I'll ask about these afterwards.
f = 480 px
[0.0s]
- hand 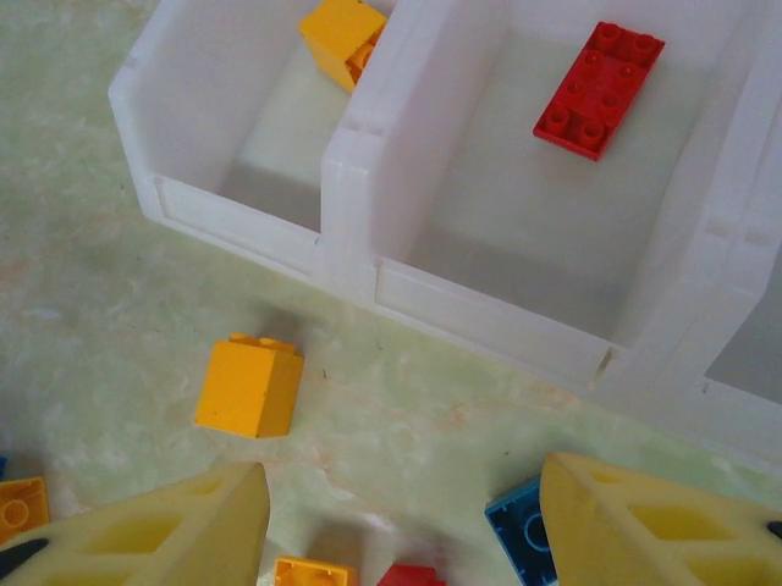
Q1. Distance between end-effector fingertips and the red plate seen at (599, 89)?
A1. It's 19.7 cm.

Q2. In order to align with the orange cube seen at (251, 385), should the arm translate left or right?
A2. The orange cube seen at (251, 385)? left.

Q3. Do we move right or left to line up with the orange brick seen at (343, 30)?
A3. Hmm, left.

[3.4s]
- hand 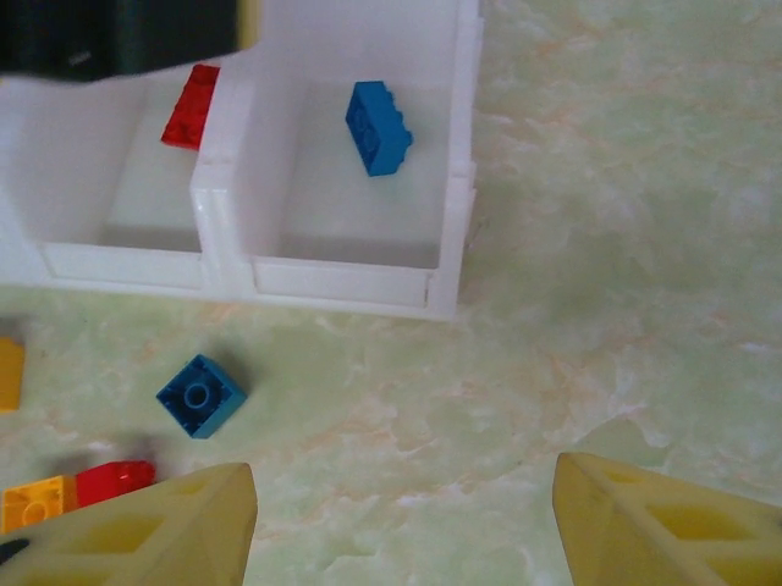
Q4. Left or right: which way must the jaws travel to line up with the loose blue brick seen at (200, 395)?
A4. Hmm, left.

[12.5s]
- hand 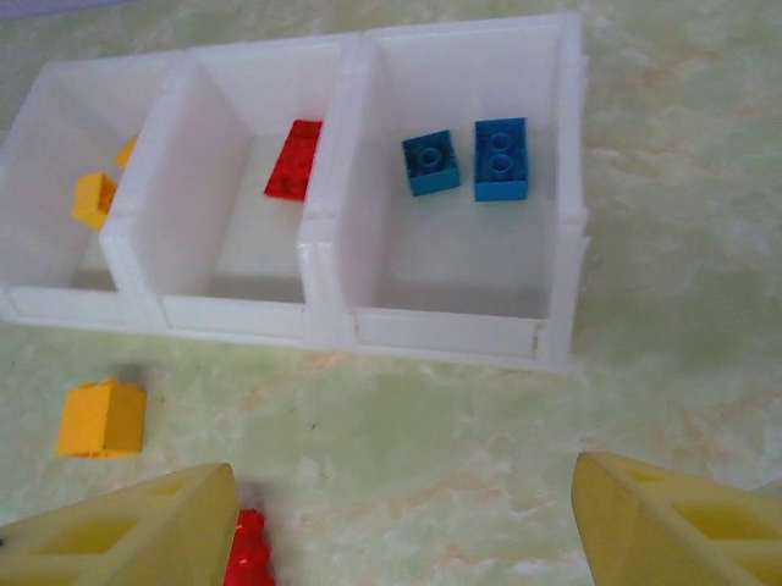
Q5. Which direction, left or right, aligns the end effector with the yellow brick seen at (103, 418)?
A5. For the yellow brick seen at (103, 418), it's left.

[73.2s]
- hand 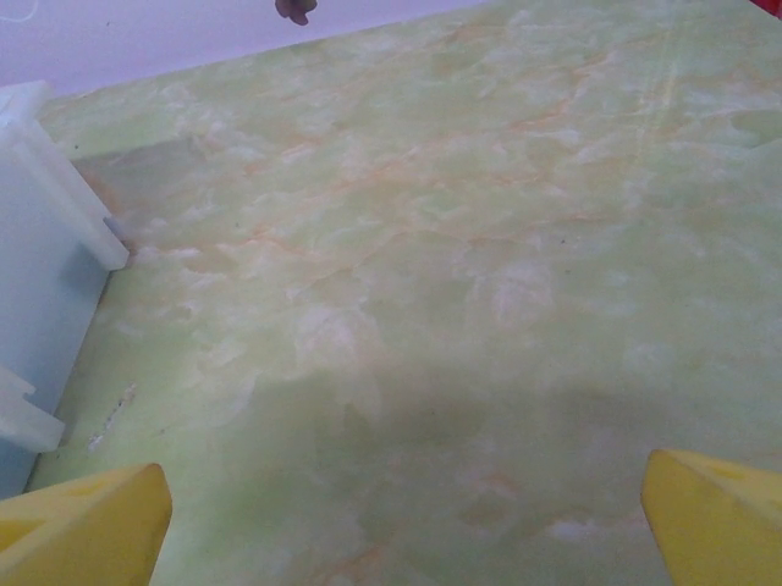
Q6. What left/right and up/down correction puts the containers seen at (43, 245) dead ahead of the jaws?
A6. Go 14.1 cm to the left and 1.1 cm up.

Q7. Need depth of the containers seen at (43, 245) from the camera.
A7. About 18.7 cm.

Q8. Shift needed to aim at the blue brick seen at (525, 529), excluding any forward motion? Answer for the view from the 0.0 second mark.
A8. You'd go 4.7 cm to the right and 8.3 cm down.

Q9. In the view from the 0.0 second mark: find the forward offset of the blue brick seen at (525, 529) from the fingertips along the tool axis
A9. 5.6 cm ahead.

